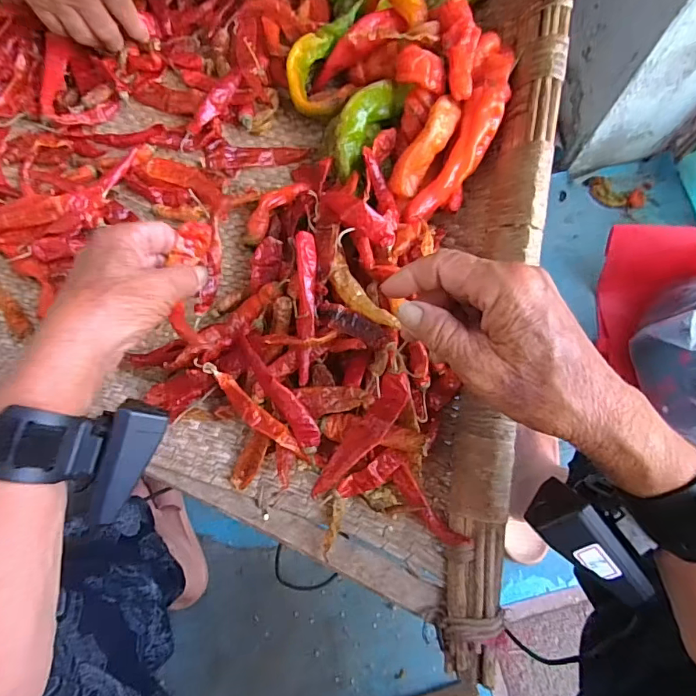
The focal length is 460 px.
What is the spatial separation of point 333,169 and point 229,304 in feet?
0.471

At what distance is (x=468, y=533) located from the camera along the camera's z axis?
0.307 m

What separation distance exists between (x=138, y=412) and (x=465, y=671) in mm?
257

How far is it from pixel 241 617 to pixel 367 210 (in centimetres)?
60.0

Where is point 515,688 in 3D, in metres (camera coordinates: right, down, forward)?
(0.229, 0.465, 0.630)

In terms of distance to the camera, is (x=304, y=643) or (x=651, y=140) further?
(x=651, y=140)

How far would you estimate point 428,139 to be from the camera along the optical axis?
1.149ft

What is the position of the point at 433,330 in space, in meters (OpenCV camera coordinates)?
(0.044, -0.009, 0.238)

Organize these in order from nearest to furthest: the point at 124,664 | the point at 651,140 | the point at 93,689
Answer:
1. the point at 93,689
2. the point at 124,664
3. the point at 651,140

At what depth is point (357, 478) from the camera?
1.058ft

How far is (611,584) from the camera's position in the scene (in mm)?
241

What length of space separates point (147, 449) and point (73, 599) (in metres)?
0.116

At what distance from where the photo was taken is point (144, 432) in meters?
0.272

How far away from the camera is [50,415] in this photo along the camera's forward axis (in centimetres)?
23.5

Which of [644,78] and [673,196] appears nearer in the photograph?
[644,78]

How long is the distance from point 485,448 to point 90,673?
277 millimetres

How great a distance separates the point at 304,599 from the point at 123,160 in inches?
23.55

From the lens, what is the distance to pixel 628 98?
752 millimetres

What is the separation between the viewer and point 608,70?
76.5 centimetres

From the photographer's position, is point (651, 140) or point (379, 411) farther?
point (651, 140)

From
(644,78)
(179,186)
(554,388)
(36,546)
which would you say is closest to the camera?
(554,388)

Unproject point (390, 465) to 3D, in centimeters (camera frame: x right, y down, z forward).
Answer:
(3.0, 8.2, 32.2)

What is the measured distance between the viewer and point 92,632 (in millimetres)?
289
